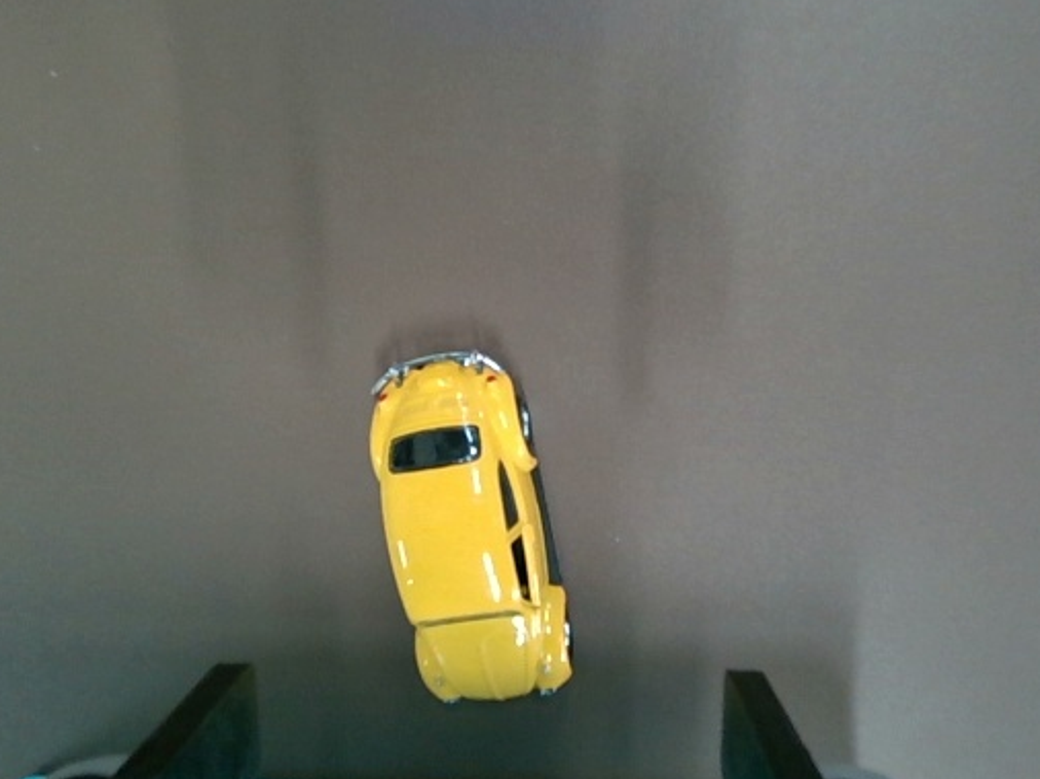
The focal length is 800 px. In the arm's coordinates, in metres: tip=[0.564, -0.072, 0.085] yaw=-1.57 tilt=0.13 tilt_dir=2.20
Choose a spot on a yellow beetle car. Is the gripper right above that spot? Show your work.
Yellow beetle car: pixel (473, 560)
Where the gripper would land: (534, 560)
Gap right in the image ≈ -0.015 m
Gap up in the image ≈ 0.004 m
Image right, in the arm's axes = (cos(yaw), sin(yaw)) = (cos(-1.57), sin(-1.57)) = (0.001, -1.000)
Image up, in the arm's axes = (-sin(yaw), cos(yaw)) = (1.000, 0.001)
Move = gap right × image right + gap up × image up = -0.015 × (0.001, -1.000) + 0.004 × (1.000, 0.001) = (0.004, 0.015) m
Target = tip + move = (0.564, -0.072) + (0.004, 0.015) = (0.568, -0.057) m
Distance to move = √(0.004² + 0.015²) = 0.016 m
Lined up (within 0.02 m)? 0.016 < 0.02, so yes
